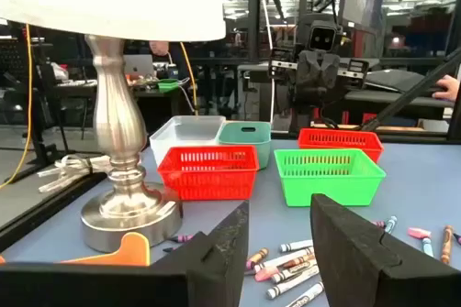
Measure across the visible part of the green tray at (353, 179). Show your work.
Physical size ≈ 14.3 cm
Edges: (281, 177), (383, 177)
Size in pixels = 383 - 281 = 102 px
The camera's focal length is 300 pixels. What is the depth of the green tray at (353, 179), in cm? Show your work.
Depth = focal length × physical size / size in pixels = 300 × 14.3 / 102 = 42.1 cm
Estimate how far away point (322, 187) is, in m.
0.427
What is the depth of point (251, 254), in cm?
35.0
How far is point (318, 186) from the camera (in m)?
0.426
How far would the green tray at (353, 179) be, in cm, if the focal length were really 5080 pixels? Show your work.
Depth = focal length × physical size / size in pixels = 5080 × 14.3 / 102 = 712.2 cm
